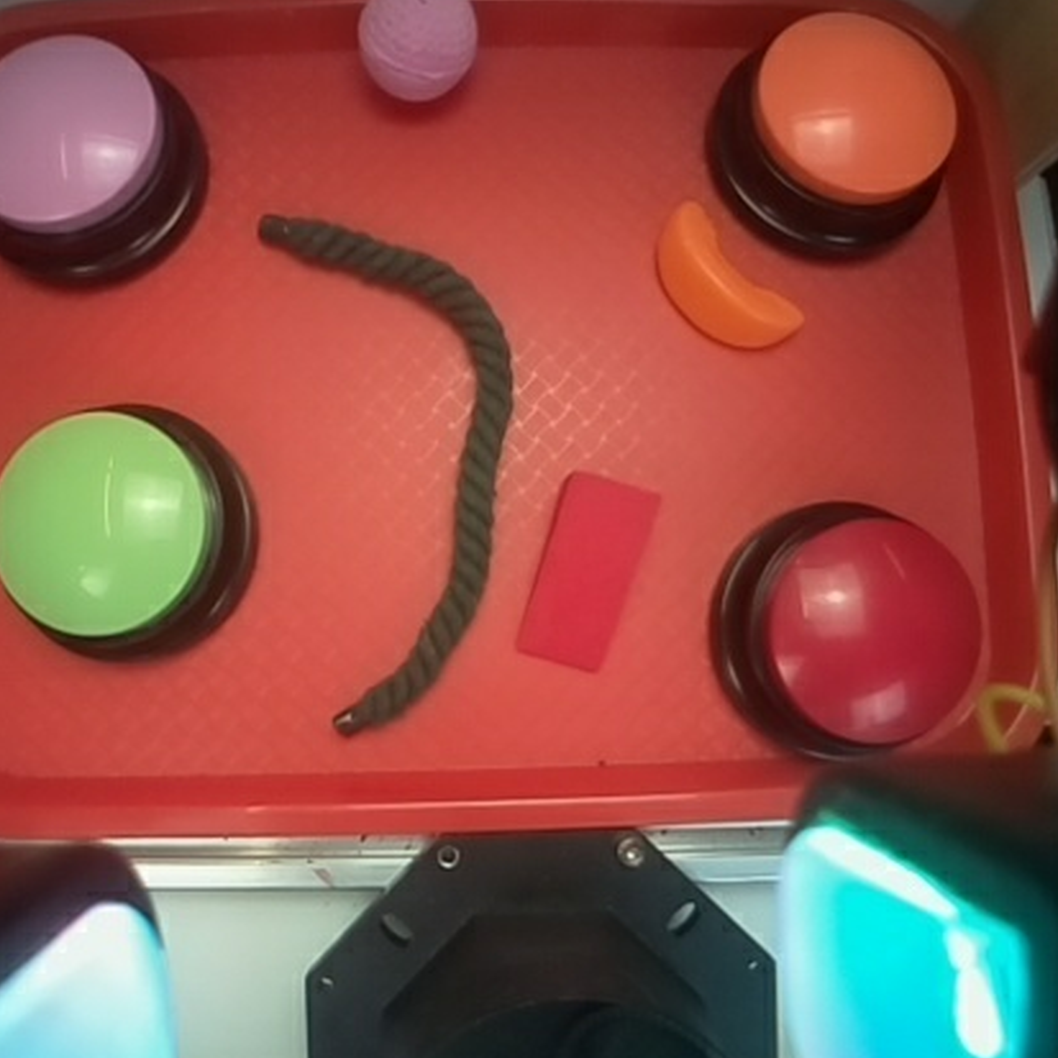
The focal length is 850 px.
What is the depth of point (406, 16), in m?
0.27
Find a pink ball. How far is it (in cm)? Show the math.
Position in the image: (418, 32)
Opposite edges: (359, 37), (477, 37)
Apparent span = 477 - 359 = 118 px
Actual span ≈ 4.0 cm
Depth = focal length * actual span / apparent span = 850 * 4.0 / 118 = 28.8 cm
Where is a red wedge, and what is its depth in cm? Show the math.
Position in the image: (587, 569)
Opposite edges: (558, 664), (614, 483)
Apparent span = sqrt((614 - 558)^2 + (664 - 483)^2) = 189 px
Actual span ≈ 6.3 cm
Depth = focal length * actual span / apparent span = 850 * 6.3 / 189 = 28.3 cm
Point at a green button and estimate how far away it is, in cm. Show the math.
Position in the image: (106, 526)
Opposite edges: (107, 411), (107, 644)
Apparent span = 644 - 411 = 233 px
Actual span ≈ 7.1 cm
Depth = focal length * actual span / apparent span = 850 * 7.1 / 233 = 25.9 cm
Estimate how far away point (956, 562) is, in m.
0.30
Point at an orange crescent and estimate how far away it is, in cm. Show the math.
Position in the image: (721, 285)
Opposite edges: (663, 232), (773, 347)
Apparent span = sqrt((773 - 663)^2 + (347 - 232)^2) = 159 px
Actual span ≈ 5.5 cm
Depth = focal length * actual span / apparent span = 850 * 5.5 / 159 = 29.4 cm
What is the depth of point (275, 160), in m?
0.30
